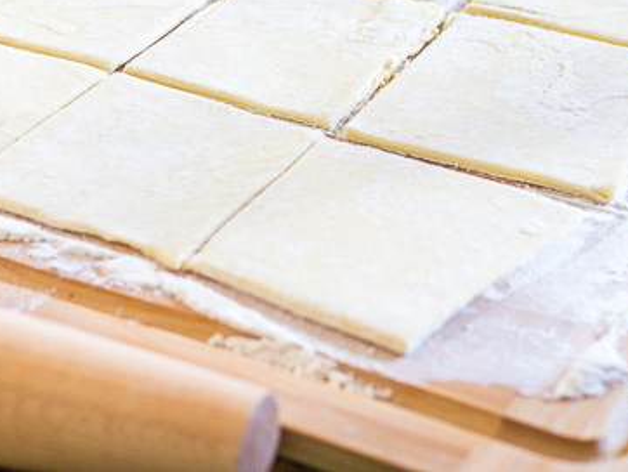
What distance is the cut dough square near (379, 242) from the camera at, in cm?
60.7
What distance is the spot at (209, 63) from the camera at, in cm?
69.3
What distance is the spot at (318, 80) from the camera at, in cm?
68.3
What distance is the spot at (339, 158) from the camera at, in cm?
64.2
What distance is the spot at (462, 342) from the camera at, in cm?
58.1
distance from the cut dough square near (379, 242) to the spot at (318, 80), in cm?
9.1
